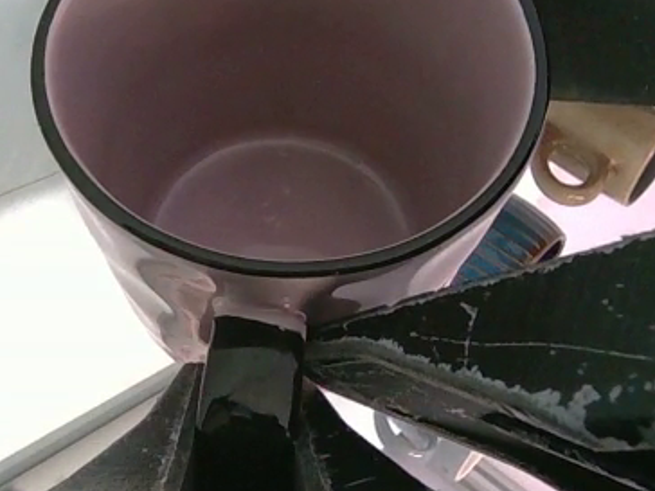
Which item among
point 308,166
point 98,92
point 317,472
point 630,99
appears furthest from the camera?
point 308,166

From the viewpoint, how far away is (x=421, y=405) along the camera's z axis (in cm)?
10.8

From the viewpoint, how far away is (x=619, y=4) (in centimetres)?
14.8

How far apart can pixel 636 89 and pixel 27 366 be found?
6.85 inches

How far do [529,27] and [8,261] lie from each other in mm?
131

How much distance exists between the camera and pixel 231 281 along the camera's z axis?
11.4 centimetres

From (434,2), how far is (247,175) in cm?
6.2

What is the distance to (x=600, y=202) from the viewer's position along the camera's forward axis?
1.848ft

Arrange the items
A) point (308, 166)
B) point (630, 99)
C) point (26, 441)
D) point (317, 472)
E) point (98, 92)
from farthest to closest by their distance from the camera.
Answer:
point (26, 441), point (308, 166), point (630, 99), point (98, 92), point (317, 472)

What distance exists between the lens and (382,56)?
0.543 ft

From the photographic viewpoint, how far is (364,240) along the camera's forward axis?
17.7 cm

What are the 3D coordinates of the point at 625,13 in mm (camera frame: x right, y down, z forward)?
(58, -46, 149)

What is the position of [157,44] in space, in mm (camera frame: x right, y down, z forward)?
(-38, -44, 155)

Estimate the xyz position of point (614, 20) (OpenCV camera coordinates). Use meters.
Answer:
(0.057, -0.045, 0.151)

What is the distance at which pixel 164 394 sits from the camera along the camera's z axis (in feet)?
0.380

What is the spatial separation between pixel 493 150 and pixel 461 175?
0.63 inches

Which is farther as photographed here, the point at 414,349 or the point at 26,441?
the point at 26,441

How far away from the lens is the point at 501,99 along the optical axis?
14.1cm

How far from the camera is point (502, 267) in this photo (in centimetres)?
37.5

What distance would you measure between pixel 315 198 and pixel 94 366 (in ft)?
0.330

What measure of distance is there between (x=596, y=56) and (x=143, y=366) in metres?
0.175

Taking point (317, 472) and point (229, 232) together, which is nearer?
point (317, 472)
